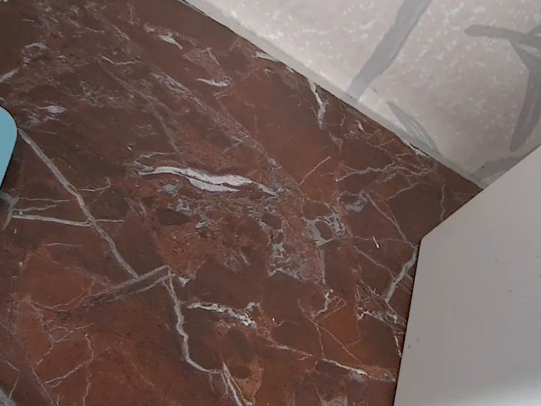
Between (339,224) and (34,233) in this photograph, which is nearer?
(34,233)

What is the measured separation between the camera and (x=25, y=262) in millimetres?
309

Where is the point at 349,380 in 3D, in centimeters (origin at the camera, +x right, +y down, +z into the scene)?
(6.6, 13.6, 36.3)

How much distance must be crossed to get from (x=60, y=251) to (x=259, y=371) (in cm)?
16.4

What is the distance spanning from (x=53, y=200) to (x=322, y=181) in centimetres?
24.2

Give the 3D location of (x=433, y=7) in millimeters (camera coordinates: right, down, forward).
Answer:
(173, -192, 465)

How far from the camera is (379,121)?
55.8 centimetres

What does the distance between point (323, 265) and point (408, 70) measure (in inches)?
10.15

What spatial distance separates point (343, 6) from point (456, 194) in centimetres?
24.4

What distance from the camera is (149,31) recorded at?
1.489 ft

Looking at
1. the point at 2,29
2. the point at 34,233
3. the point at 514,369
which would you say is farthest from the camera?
the point at 2,29

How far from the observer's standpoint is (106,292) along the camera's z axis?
320 mm

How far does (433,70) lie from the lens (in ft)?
1.680

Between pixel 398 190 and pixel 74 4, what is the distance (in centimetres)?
36.9

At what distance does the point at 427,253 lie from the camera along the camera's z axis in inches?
17.33

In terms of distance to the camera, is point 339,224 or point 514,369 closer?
point 514,369

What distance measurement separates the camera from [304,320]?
0.371 m

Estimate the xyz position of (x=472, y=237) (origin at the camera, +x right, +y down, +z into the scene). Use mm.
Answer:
(176, 28, 379)

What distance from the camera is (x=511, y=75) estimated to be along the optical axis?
491 mm

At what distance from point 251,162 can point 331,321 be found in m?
0.155

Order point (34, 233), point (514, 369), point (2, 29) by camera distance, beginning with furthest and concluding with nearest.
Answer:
point (2, 29) > point (34, 233) > point (514, 369)

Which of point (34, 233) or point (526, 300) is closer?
point (526, 300)

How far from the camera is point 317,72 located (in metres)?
0.557
